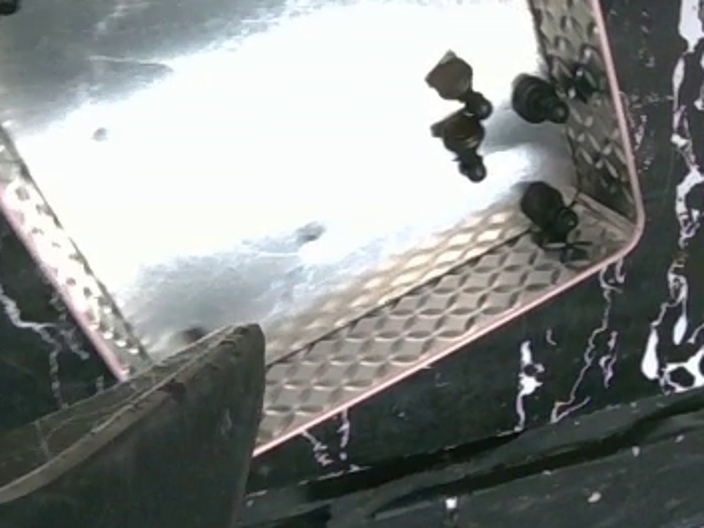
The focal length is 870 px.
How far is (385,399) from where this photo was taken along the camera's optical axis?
348 mm

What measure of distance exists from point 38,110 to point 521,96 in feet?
0.506

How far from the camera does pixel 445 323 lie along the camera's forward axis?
300mm

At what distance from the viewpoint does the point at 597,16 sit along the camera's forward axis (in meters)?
0.254

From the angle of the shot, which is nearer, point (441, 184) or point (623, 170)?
point (623, 170)

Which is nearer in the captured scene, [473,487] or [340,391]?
[340,391]

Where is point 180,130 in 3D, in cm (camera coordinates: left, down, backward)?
(5.1, -4.2, -28.1)

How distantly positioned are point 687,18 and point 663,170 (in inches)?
2.45

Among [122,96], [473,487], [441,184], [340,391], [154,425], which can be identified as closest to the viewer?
[154,425]

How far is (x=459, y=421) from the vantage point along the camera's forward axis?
362 millimetres

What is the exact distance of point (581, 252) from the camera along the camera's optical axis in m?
0.303

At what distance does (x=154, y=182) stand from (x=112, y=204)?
14mm

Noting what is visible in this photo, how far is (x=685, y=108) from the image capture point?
0.335 m

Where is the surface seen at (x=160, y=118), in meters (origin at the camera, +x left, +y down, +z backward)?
(0.057, -0.045, -0.278)

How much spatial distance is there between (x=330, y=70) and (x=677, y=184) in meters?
0.159

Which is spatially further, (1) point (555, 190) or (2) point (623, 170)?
(1) point (555, 190)

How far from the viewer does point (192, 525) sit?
0.124 m

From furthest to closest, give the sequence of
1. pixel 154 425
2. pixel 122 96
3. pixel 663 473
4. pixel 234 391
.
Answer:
pixel 663 473
pixel 122 96
pixel 234 391
pixel 154 425

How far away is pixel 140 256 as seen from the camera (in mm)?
293

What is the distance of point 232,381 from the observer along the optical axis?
0.138 m

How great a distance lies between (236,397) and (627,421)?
302 millimetres

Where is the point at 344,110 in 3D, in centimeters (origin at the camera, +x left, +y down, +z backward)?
(0.2, -5.1, -29.2)

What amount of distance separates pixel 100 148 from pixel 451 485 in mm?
210
